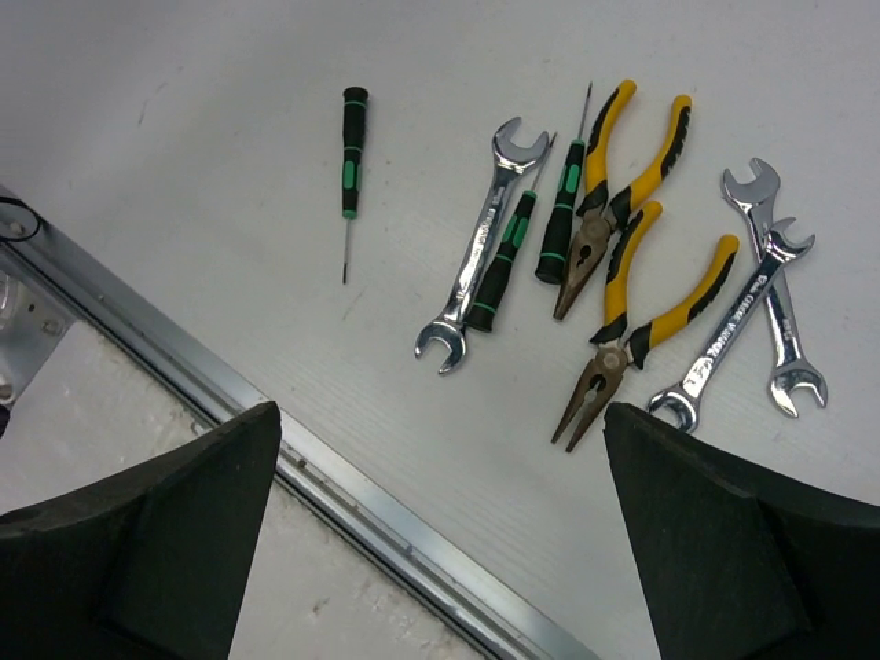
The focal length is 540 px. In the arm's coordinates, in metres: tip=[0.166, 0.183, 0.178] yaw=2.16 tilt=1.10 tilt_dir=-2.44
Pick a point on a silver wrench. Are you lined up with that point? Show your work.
Silver wrench: at (682, 398)
Going straight down, the gripper lands at: (513, 445)
Offset right in the image ≈ 0.101 m
Offset up in the image ≈ 0.024 m
Image right, in the arm's axes = (cos(yaw), sin(yaw)) = (cos(2.16), sin(2.16)) = (-0.556, 0.831)
Image up, in the arm's axes = (-sin(yaw), cos(yaw)) = (-0.831, -0.556)
Move = offset right · image right + offset up · image up = 0.101 · (-0.556, 0.831) + 0.024 · (-0.831, -0.556) = (-0.076, 0.071) m
Goal = tip + move = (0.166, 0.183) + (-0.076, 0.071) = (0.090, 0.254) m
Length of the move = √((-0.076)² + 0.071²) = 0.104 m
Lined up (within 0.02 m)? 0.104 ≥ 0.02, so no
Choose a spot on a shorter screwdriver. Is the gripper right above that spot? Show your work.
Shorter screwdriver: at (497, 278)
Going straight down, the gripper lands at: (513, 445)
Offset right in the image ≈ -0.004 m
Offset up in the image ≈ 0.104 m
Image right, in the arm's axes = (cos(yaw), sin(yaw)) = (cos(2.16), sin(2.16)) = (-0.556, 0.831)
Image up, in the arm's axes = (-sin(yaw), cos(yaw)) = (-0.831, -0.556)
Move = offset right · image right + offset up · image up = -0.004 · (-0.556, 0.831) + 0.104 · (-0.831, -0.556) = (-0.084, -0.061) m
Goal = tip + move = (0.166, 0.183) + (-0.084, -0.061) = (0.082, 0.122) m
Length of the move = √((-0.084)² + (-0.061)²) = 0.104 m
Lined up (within 0.02 m)? 0.104 ≥ 0.02, so no
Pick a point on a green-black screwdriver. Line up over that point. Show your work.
Green-black screwdriver: at (355, 95)
Going straight down, the gripper lands at: (513, 445)
Offset right in the image ≈ -0.102 m
Offset up in the image ≈ 0.252 m
Image right, in the arm's axes = (cos(yaw), sin(yaw)) = (cos(2.16), sin(2.16)) = (-0.556, 0.831)
Image up, in the arm's axes = (-sin(yaw), cos(yaw)) = (-0.831, -0.556)
Move = offset right · image right + offset up · image up = -0.102 · (-0.556, 0.831) + 0.252 · (-0.831, -0.556) = (-0.153, -0.225) m
Goal = tip + move = (0.166, 0.183) + (-0.153, -0.225) = (0.013, -0.042) m
Length of the move = √((-0.153)² + (-0.225)²) = 0.272 m
Lined up to begin with (within 0.02 m)? 0.272 ≥ 0.02, so no
